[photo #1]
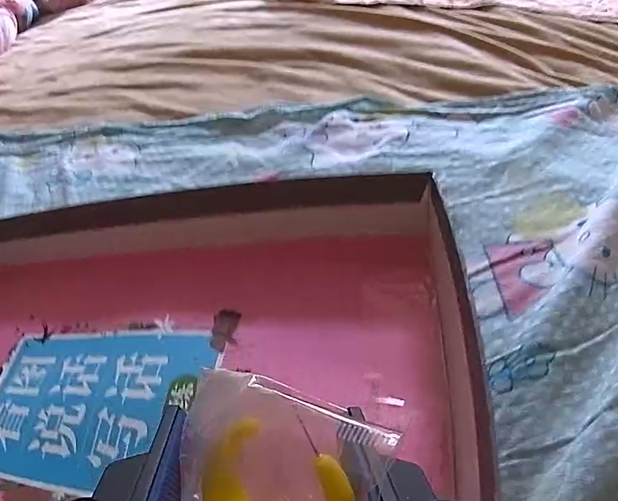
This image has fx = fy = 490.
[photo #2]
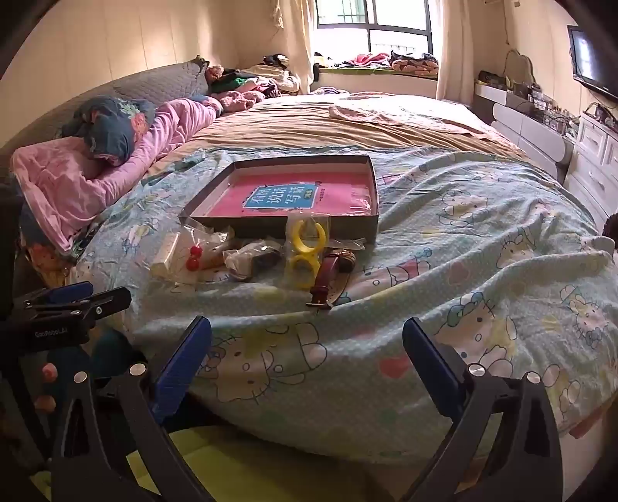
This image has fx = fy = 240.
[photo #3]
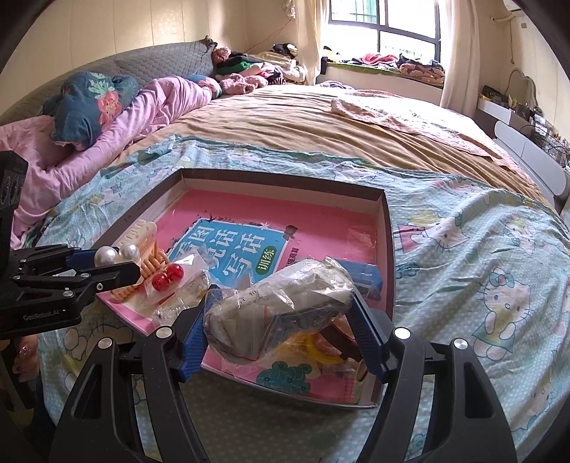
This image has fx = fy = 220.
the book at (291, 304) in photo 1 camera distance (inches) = 9
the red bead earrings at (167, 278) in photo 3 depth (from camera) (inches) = 7
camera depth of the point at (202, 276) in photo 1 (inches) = 10
